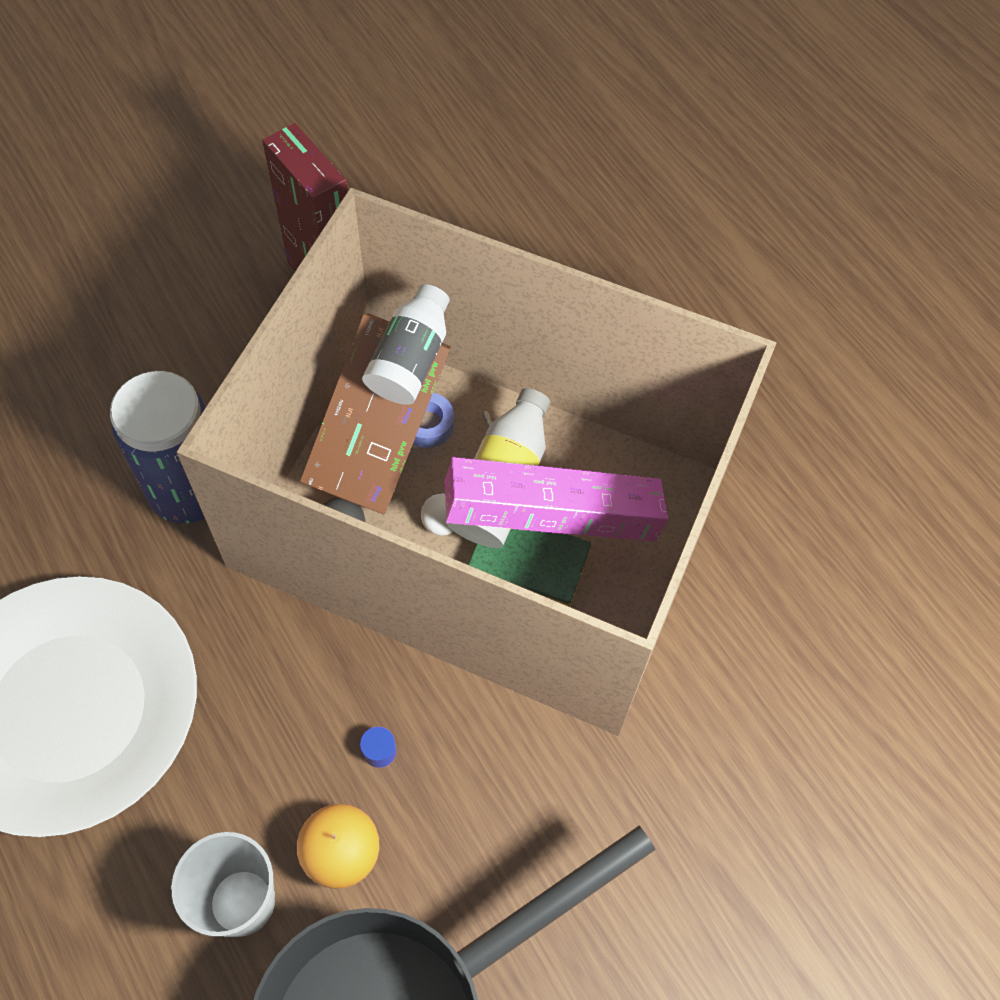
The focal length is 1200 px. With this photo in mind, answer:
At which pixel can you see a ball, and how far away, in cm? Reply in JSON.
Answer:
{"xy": [435, 515], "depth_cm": 112.7}

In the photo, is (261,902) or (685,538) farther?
(685,538)

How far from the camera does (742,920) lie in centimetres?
100.3

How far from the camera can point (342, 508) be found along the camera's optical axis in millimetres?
1117

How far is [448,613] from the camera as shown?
993 millimetres

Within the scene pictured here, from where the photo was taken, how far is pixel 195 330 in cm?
126.5

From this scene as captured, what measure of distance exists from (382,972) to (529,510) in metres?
0.40

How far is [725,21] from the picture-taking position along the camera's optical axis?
4.920 ft

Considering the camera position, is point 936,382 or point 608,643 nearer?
point 608,643

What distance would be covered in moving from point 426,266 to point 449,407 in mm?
153

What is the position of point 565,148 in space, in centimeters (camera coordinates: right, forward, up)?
(7.6, 139.6, 40.9)

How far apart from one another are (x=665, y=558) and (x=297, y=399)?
0.38m

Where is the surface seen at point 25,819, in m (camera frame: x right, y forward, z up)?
(-0.399, 1.009, -0.269)

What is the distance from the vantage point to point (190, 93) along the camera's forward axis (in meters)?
1.42

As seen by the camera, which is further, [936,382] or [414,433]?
[936,382]

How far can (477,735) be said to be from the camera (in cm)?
107.1

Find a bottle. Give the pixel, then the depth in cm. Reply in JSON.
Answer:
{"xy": [408, 347], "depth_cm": 104.2}

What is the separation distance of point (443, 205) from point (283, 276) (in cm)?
20.0

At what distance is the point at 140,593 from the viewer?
3.611 feet
